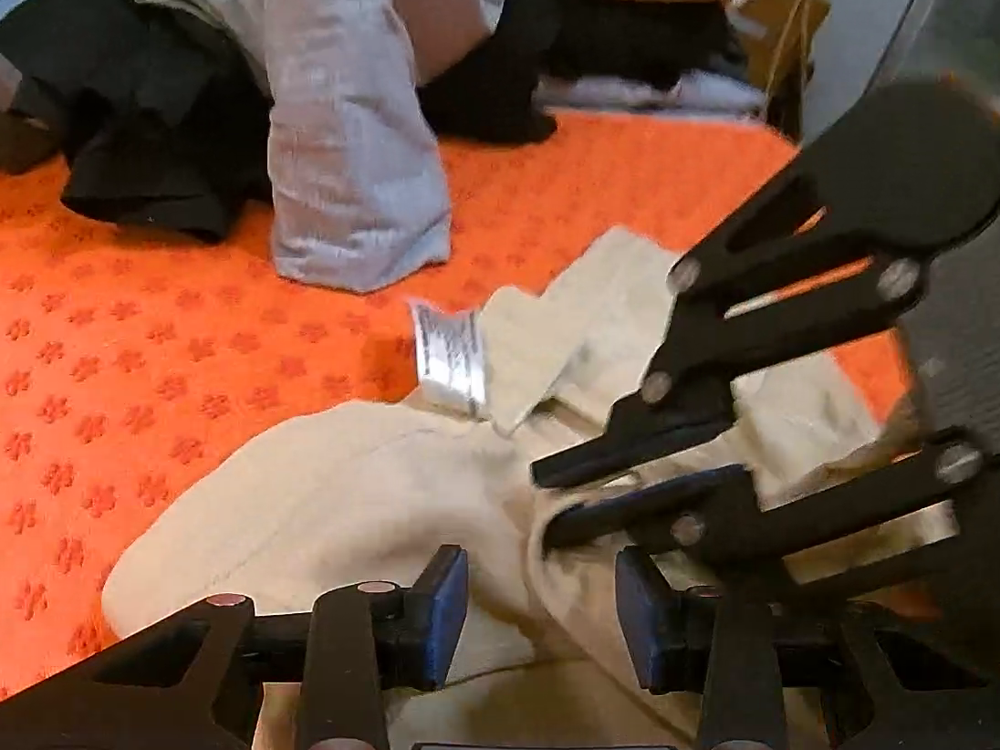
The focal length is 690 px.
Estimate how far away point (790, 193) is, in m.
0.162
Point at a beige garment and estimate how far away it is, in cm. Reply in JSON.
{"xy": [337, 491], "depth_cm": 16.3}
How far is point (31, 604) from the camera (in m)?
0.143
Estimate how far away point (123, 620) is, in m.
0.127
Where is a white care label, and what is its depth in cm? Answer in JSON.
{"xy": [451, 367], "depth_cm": 21.6}
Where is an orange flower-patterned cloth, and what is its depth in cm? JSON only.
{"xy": [8, 400], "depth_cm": 18.0}
